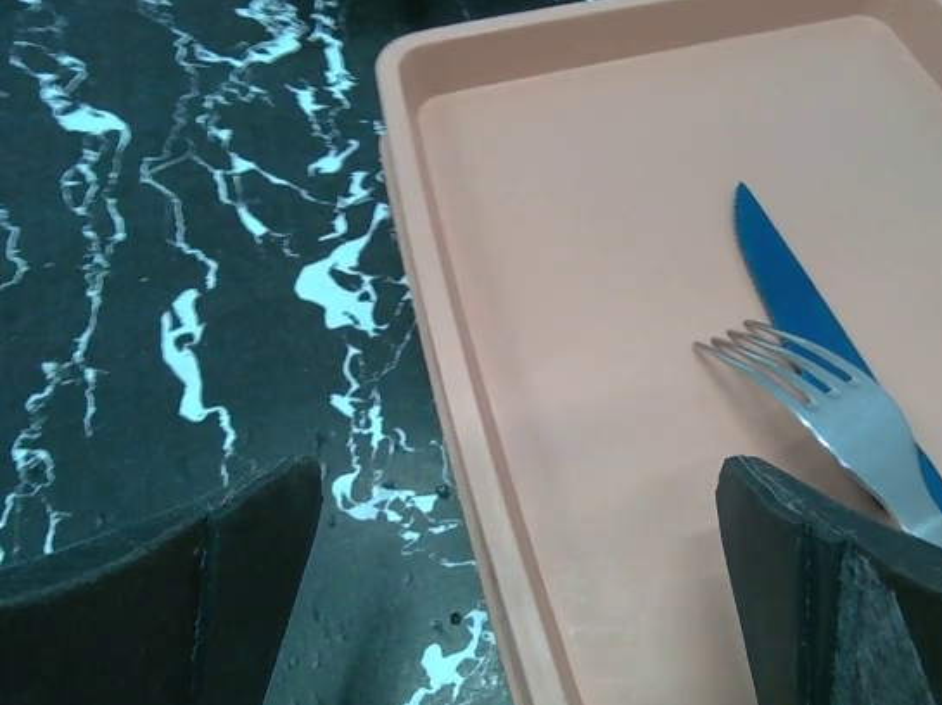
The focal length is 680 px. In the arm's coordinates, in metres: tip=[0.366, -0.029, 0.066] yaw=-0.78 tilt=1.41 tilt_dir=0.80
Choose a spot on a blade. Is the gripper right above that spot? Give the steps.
Blade: at (797, 308)
Where the gripper would land: (520, 502)
Offset right in the image ≈ 0.082 m
Offset up in the image ≈ 0.064 m
Image right, in the arm's axes = (cos(yaw), sin(yaw)) = (cos(-0.78), sin(-0.78)) = (0.711, -0.703)
Image up, in the arm's axes = (-sin(yaw), cos(yaw)) = (0.703, 0.711)
Move = offset right * image right + offset up * image up = 0.082 * (0.711, -0.703) + 0.064 * (0.703, 0.711) = (0.103, -0.012) m
New position = tip + move = (0.366, -0.029) + (0.103, -0.012) = (0.469, -0.041) m
Distance to move = sqrt(0.103^2 + (-0.012)^2) = 0.104 m
Lined up (within 0.02 m)? 0.104 >= 0.02, so no
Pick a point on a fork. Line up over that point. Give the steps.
Fork: at (847, 410)
Where the gripper would land: (520, 502)
Offset right in the image ≈ 0.081 m
Offset up in the image ≈ 0.020 m
Image right, in the arm's axes = (cos(yaw), sin(yaw)) = (cos(-0.78), sin(-0.78)) = (0.711, -0.703)
Image up, in the arm's axes = (-sin(yaw), cos(yaw)) = (0.703, 0.711)
Move = offset right * image right + offset up * image up = 0.081 * (0.711, -0.703) + 0.020 * (0.703, 0.711) = (0.072, -0.043) m
New position = tip + move = (0.366, -0.029) + (0.072, -0.043) = (0.438, -0.072) m
Distance to move = sqrt(0.072^2 + (-0.043)^2) = 0.084 m
Already lined up (within 0.02 m)? 0.084 >= 0.02, so no
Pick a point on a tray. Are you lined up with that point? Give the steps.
Tray: at (571, 144)
Where the gripper would land: (520, 502)
Offset right in the image ≈ 0.015 m
Offset up in the image ≈ 0.140 m
Image right, in the arm's axes = (cos(yaw), sin(yaw)) = (cos(-0.78), sin(-0.78)) = (0.711, -0.703)
Image up, in the arm's axes = (-sin(yaw), cos(yaw)) = (0.703, 0.711)
Move = offset right * image right + offset up * image up = 0.015 * (0.711, -0.703) + 0.140 * (0.703, 0.711) = (0.109, 0.089) m
New position = tip + move = (0.366, -0.029) + (0.109, 0.089) = (0.475, 0.060) m
Distance to move = sqrt(0.109^2 + 0.089^2) = 0.141 m
Lined up (within 0.02 m)? 0.141 >= 0.02, so no
